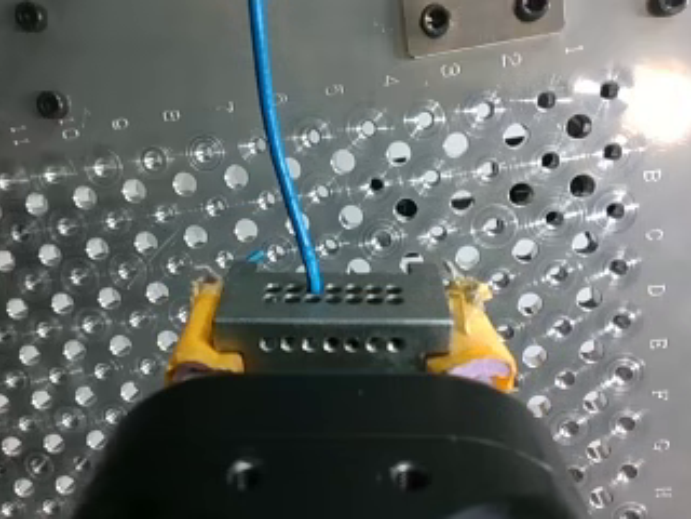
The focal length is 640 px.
depth reading for pixel (670,267)	230 mm
camera depth of pixel (22,197)	250 mm
pixel (33,122) camera range	242 mm
pixel (370,392) to pixel (407,221) dist	153 mm
